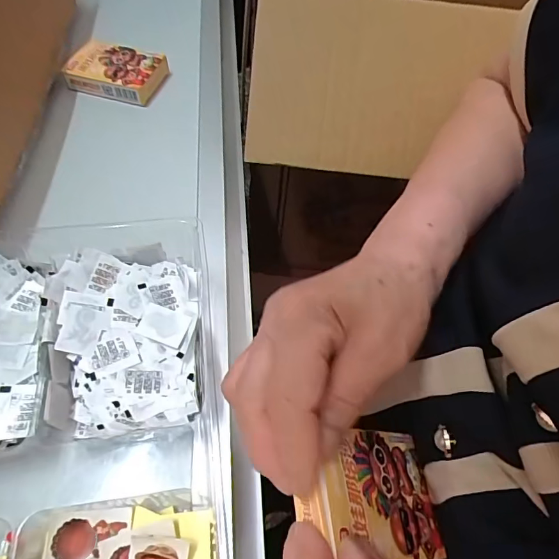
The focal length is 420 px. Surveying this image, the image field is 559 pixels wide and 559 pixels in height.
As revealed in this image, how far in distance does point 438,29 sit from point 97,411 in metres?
0.432

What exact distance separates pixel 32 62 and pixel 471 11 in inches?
20.30

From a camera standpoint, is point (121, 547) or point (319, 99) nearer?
point (121, 547)

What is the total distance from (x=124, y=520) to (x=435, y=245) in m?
0.222

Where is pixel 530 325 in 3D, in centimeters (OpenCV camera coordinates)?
(10.6, 1.9, 17.8)

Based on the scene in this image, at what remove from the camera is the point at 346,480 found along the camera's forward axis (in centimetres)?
20.5

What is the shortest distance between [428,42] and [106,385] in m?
0.404

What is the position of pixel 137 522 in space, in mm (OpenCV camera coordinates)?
(-77, 131, 227)

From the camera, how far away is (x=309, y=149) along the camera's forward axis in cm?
40.7

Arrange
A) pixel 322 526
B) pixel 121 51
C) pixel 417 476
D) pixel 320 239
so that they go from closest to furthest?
pixel 322 526 < pixel 417 476 < pixel 121 51 < pixel 320 239

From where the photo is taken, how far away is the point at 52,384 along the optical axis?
255 millimetres

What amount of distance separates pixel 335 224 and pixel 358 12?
12.69 inches

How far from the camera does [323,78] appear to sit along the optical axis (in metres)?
0.391

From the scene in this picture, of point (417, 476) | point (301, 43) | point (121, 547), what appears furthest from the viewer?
point (301, 43)

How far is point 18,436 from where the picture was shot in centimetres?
24.3

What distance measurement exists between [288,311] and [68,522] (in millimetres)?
160

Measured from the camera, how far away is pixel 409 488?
0.761 feet

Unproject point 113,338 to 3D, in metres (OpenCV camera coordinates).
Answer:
(-0.110, 0.039, 0.279)

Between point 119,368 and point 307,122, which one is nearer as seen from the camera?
point 119,368

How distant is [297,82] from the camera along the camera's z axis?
390 millimetres

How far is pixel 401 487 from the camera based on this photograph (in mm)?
230

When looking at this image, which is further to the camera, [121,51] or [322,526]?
[121,51]

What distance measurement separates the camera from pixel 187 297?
30.9 cm
